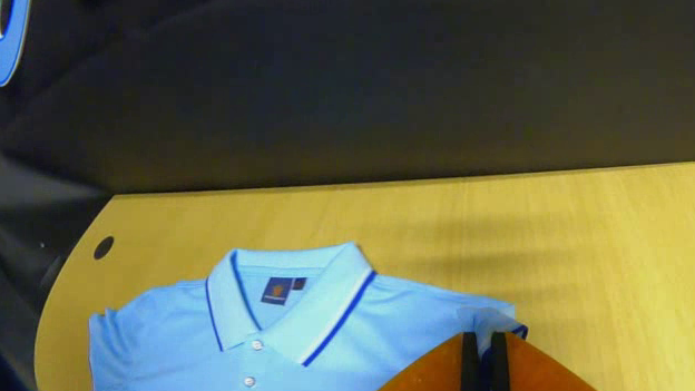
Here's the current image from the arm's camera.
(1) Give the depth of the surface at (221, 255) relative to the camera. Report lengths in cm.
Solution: About 38.0 cm.
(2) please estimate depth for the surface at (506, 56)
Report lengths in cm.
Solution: About 20.1 cm from the camera.
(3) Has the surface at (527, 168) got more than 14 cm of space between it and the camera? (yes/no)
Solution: Yes.
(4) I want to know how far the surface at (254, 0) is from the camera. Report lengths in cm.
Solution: I'd estimate 20.2 cm.
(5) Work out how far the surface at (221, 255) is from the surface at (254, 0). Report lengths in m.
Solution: 0.287 m or so.
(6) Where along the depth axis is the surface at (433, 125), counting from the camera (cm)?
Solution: About 27.6 cm from the camera.
